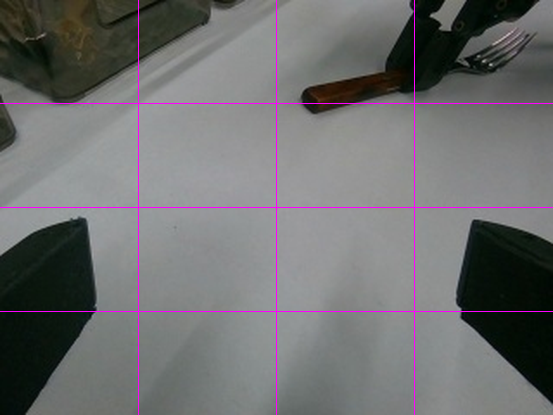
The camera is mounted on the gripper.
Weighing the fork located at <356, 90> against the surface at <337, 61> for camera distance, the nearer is the fork located at <356, 90>.
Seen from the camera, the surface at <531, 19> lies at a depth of 377mm.
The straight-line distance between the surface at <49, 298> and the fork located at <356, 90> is 214mm.
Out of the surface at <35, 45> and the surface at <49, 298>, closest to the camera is the surface at <49, 298>.
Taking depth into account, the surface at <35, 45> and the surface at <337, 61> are 194mm apart.
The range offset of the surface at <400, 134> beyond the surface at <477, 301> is 149mm.
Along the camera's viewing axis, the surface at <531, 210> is 201mm out.
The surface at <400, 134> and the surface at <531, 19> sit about 263mm from each other.
